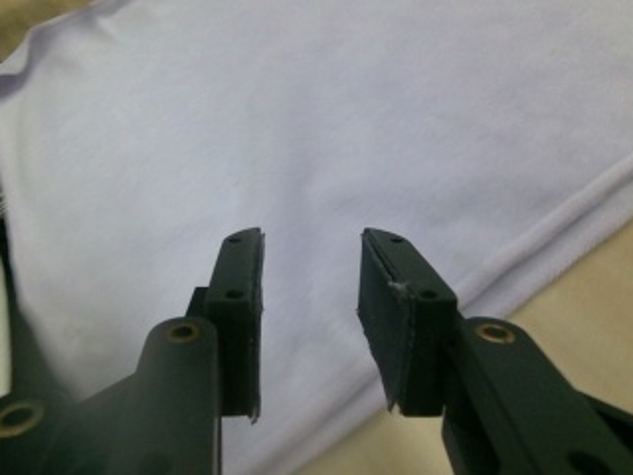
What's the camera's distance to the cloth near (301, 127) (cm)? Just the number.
23.5
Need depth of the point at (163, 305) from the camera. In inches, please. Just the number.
7.6
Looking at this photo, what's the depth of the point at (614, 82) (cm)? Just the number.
21.2
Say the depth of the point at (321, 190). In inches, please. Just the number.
8.3
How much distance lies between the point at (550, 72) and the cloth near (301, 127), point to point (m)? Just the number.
0.126
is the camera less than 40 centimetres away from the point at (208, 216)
Yes.
